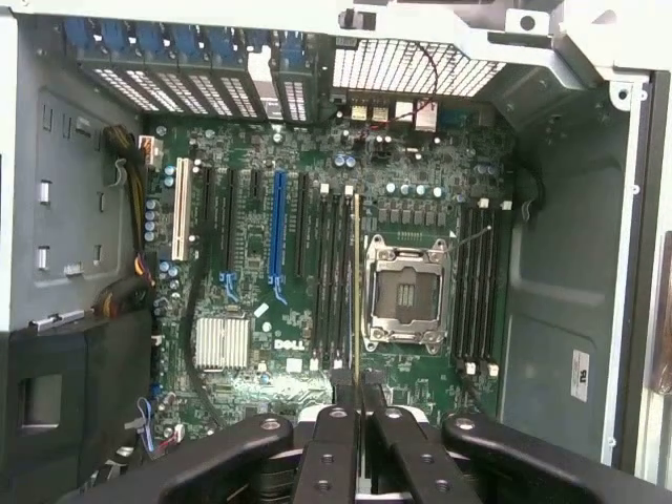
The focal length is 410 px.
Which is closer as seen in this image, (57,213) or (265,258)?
(57,213)

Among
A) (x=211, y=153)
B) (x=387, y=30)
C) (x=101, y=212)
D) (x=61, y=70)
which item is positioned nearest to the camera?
(x=387, y=30)

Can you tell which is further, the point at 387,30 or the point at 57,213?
the point at 57,213

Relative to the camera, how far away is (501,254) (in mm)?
369

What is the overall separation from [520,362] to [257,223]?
0.830 ft

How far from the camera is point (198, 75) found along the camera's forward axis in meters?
0.262

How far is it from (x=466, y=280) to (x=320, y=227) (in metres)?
0.138

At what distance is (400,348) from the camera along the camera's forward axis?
369 millimetres

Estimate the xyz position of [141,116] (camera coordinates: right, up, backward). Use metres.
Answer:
(-0.165, 0.120, -0.349)

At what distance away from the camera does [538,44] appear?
0.758 feet

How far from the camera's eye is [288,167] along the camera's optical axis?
0.361 metres

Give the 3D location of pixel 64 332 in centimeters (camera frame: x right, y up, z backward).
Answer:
(-15.6, -4.4, -23.7)

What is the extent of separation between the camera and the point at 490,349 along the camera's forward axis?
0.367 m

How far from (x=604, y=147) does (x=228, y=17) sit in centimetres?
23.3

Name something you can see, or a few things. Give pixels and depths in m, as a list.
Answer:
- processor socket [405, 294]: 0.365 m

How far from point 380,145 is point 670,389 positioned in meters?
0.258

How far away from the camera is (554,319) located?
0.980 feet

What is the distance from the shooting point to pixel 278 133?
0.359 meters
